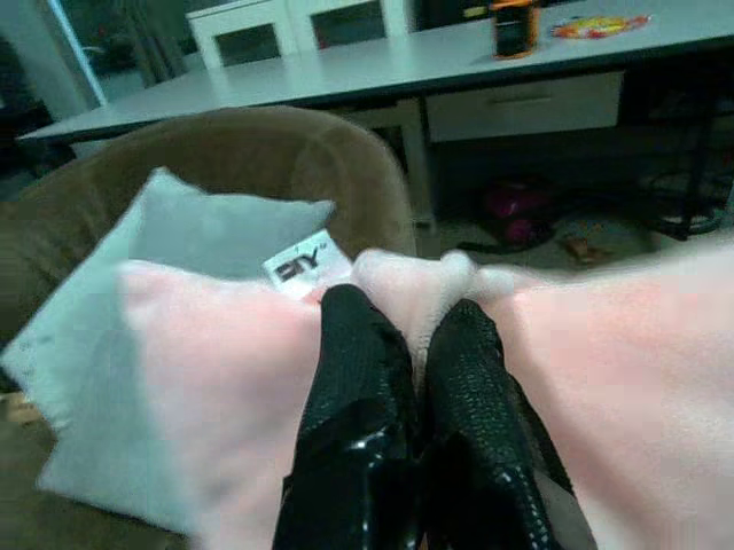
the point at (33, 336) rearward offset from the point at (75, 440) = 16.6 centimeters
the point at (233, 401) camera depth = 11.2 centimeters
d(the point at (75, 440), the point at (220, 320)) = 54.1 centimeters
d(the point at (233, 401), the point at (513, 411)) = 7.4 centimeters
the point at (547, 345) camera range = 9.8 centimeters
the point at (220, 320) distance to camera = 11.9 centimeters
